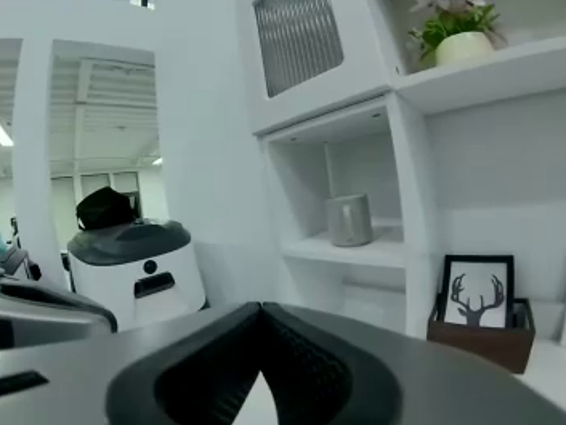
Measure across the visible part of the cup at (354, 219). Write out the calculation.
Actual size ≈ 8.1 cm
Edge pixels: (328, 223), (371, 218)
Size in the image = √((371 − 328)² + (223 − 218)²) = 43 px
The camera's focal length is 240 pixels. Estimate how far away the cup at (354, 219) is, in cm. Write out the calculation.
Distance from the camera = focal length × actual size ÷ size in the image = 240 × 8.1 ÷ 43 = 45.2 cm
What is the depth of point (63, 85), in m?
1.945
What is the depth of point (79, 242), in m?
0.831
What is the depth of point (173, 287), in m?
0.899
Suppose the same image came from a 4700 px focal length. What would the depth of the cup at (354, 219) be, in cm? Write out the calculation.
Distance from the camera = focal length × actual size ÷ size in the image = 4700 × 8.1 ÷ 43 = 885.3 cm
